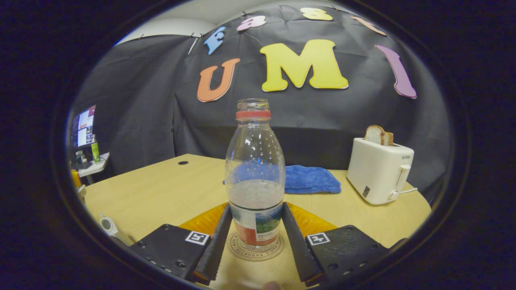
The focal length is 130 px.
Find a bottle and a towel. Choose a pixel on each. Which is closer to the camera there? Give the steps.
Bottle: at (255, 161), depth ≈ 9.2 cm
Towel: at (308, 179), depth ≈ 36.3 cm
Compare the depths: 9.2 < 36.3
Closer to the camera: bottle
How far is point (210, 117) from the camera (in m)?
0.67
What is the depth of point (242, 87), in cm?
55.7
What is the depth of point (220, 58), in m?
0.62
